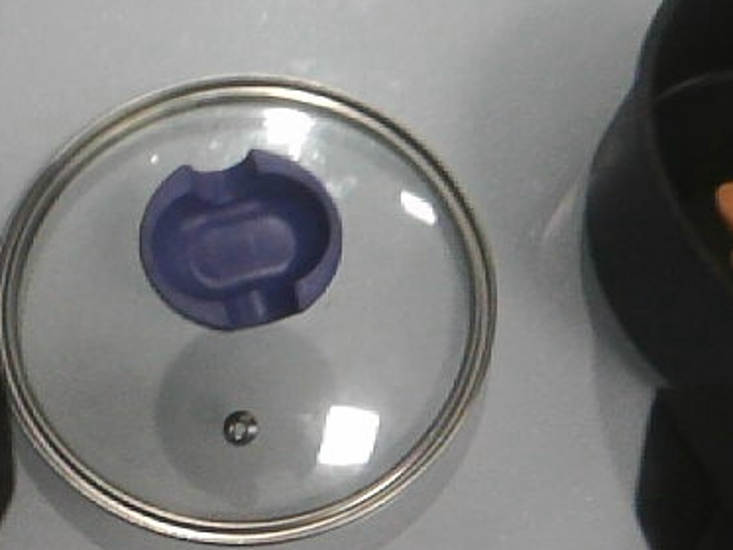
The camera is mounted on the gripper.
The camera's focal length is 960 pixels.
How far away from the viewer does pixel x=144, y=413 sit? [cm] Answer: 32.6
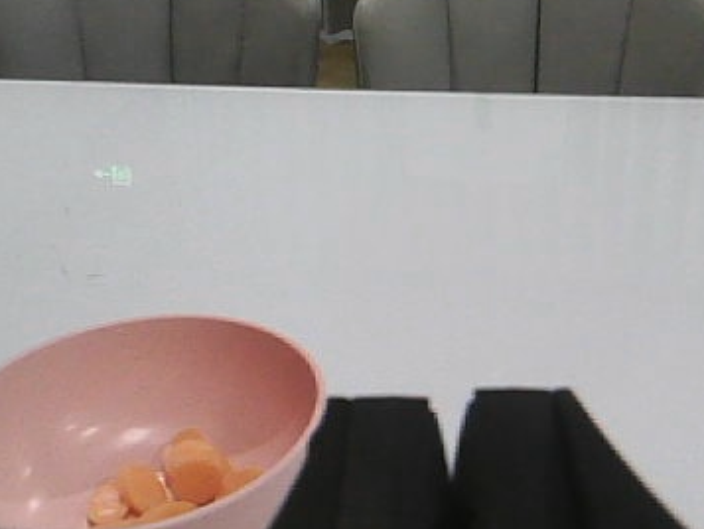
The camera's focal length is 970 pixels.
How far away from the viewer does pixel x=140, y=385 sit? [cm] Answer: 41.9
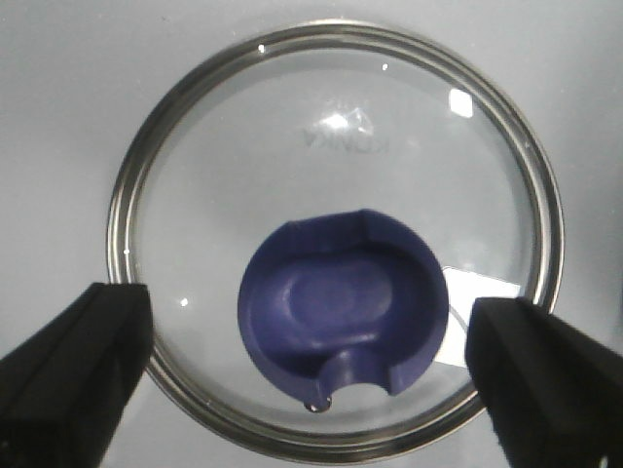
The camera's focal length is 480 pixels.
How far away from the viewer does pixel x=164, y=72 sit? [cm] Answer: 18.4
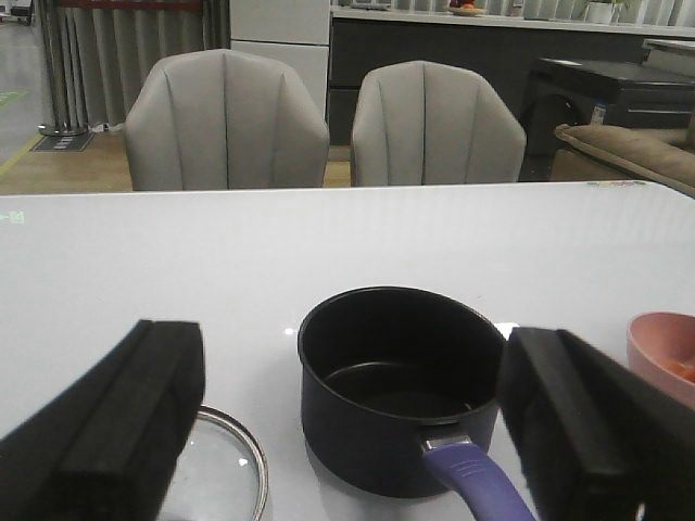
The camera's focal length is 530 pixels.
How far away from the viewer does pixel x=85, y=379 sit? [cm] Answer: 8.6
